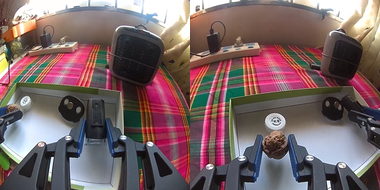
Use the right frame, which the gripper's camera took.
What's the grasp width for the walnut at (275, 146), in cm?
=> 2.6 centimeters
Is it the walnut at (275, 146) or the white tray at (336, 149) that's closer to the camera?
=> The walnut
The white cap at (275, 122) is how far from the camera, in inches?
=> 5.4 inches
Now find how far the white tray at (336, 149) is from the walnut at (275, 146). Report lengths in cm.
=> 10.2 centimeters
